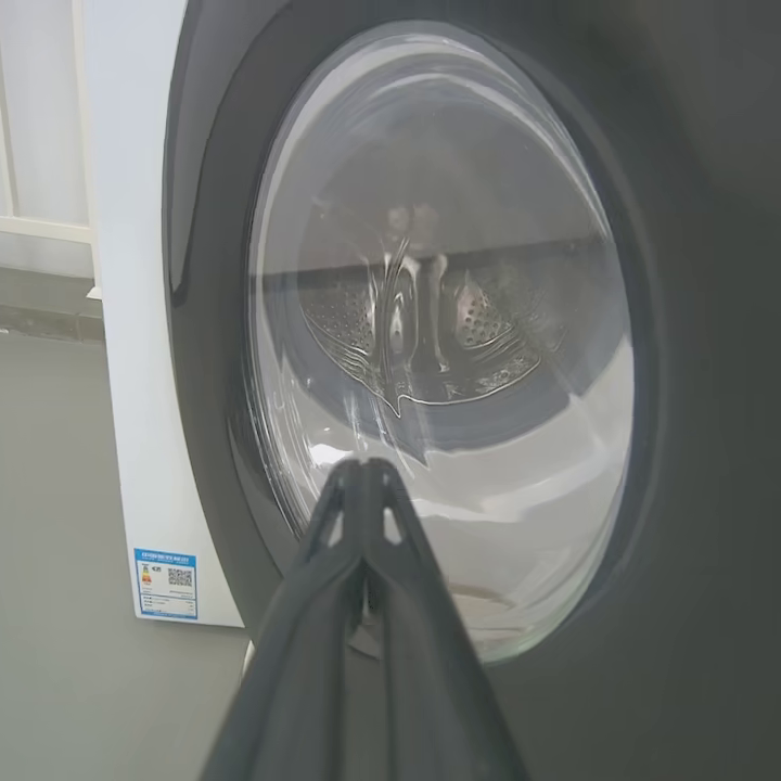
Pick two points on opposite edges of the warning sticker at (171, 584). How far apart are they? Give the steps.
Actual size ≈ 6.3 cm
Opposite edges: (138, 584), (195, 584)
Apparent size = 195 - 138 = 57 px
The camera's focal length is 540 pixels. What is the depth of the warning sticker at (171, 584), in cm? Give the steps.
Distance = focal length · actual size / apparent size = 540 · 6.3 / 57 = 59.7 cm
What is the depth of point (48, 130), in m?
1.127
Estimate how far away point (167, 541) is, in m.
0.560
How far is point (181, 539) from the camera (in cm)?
55.9
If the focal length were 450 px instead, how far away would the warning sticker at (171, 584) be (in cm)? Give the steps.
Distance = focal length · actual size / apparent size = 450 · 6.3 / 57 = 49.7 cm
